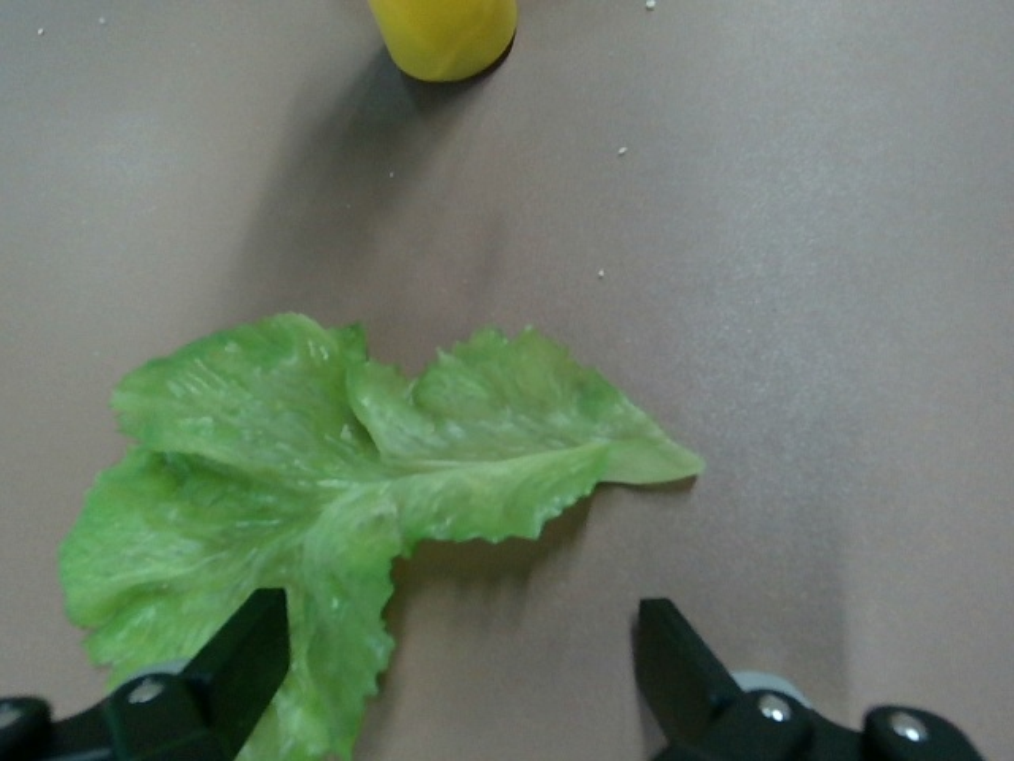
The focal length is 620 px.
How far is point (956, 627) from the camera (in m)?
0.13
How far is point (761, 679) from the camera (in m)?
0.14
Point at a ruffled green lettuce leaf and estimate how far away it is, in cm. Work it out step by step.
Pixel: (290, 463)
Endpoints: (113, 668), (528, 330)
Size in pixels = sqrt((528 - 113)^2 + (668 - 330)^2) = 535 px
True size ≈ 14.0 cm
Distance = focal length * true size / size in pixels = 620 * 14.0 / 535 = 16.2 cm
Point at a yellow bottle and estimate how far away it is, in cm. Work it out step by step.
Pixel: (441, 40)
Endpoints: (384, 40), (510, 40)
Size in pixels = 510 - 384 = 126 px
True size ≈ 4.2 cm
Distance = focal length * true size / size in pixels = 620 * 4.2 / 126 = 20.7 cm
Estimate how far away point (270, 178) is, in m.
0.21
